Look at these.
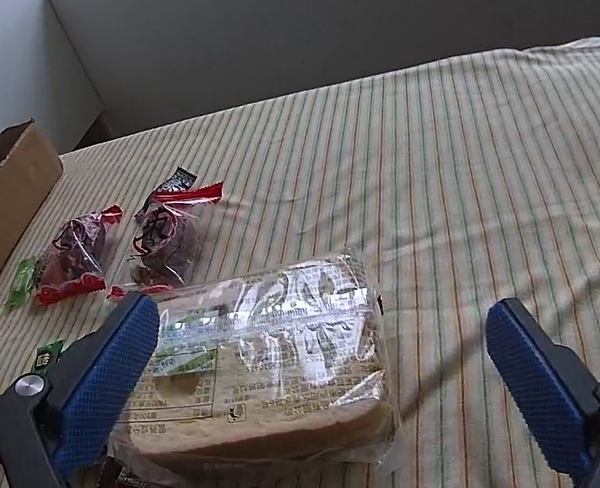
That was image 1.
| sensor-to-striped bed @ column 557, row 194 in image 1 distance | 19.3cm |
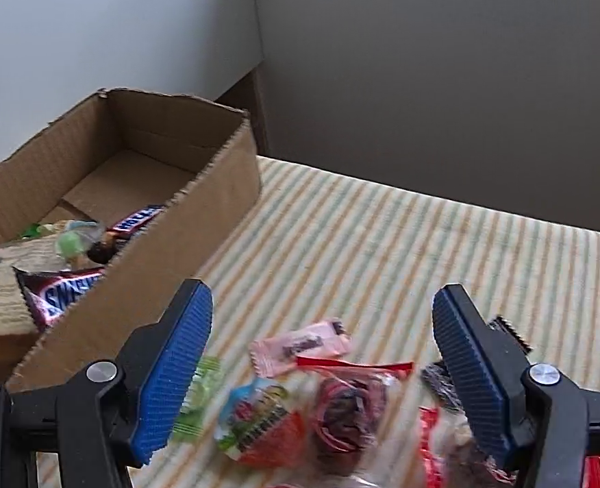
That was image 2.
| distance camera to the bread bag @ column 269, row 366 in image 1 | 14.4cm |
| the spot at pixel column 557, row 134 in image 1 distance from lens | 21.6cm |
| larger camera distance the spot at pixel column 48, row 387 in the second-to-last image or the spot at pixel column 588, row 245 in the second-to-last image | the spot at pixel column 588, row 245 in the second-to-last image |
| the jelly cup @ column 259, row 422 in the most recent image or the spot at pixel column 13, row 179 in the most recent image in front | the jelly cup @ column 259, row 422 in the most recent image |
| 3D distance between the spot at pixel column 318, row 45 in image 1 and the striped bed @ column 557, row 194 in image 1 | 60.9cm |
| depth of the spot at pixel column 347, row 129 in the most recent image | 75.5cm |
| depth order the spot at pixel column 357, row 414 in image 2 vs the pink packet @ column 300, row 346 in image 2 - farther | the pink packet @ column 300, row 346 in image 2 |
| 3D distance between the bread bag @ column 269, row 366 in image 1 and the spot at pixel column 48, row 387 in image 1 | 8.4cm |
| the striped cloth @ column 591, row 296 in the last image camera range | 20.3cm |
